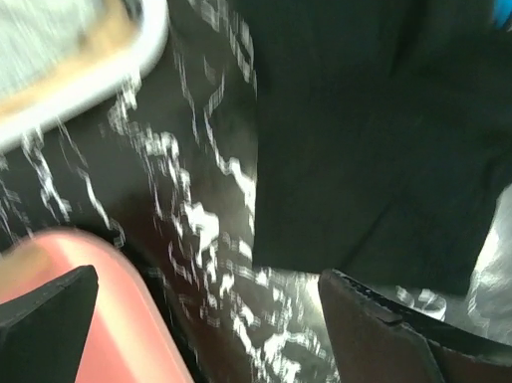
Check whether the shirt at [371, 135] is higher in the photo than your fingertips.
yes
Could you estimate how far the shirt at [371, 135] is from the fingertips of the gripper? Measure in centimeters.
21.8
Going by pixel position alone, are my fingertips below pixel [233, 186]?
yes
